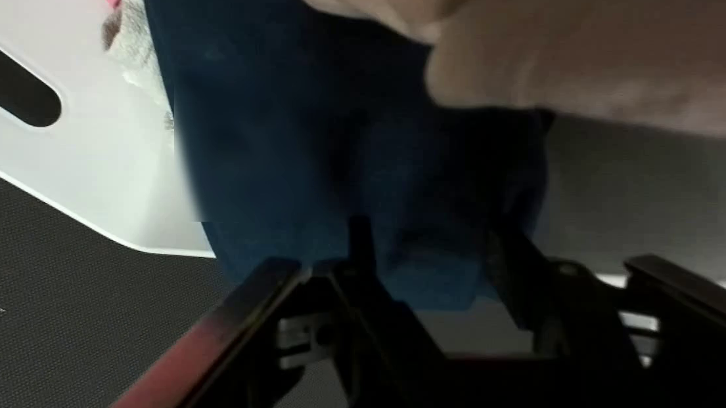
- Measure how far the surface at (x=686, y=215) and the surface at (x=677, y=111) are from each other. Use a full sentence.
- From the surface at (x=686, y=215) to the surface at (x=677, y=111) it is 4.0 inches.
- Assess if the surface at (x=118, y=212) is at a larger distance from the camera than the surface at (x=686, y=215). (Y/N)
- Y
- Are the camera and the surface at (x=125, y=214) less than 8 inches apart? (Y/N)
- N
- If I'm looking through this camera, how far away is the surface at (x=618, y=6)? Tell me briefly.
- The surface at (x=618, y=6) is at a depth of 2.8 inches.
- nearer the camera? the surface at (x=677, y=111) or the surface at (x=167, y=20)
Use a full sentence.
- Measured from the camera, the closer of the surface at (x=677, y=111) and the surface at (x=167, y=20) is the surface at (x=677, y=111).
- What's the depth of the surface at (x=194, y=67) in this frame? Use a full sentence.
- The z-distance from the camera to the surface at (x=194, y=67) is 8.0 inches.
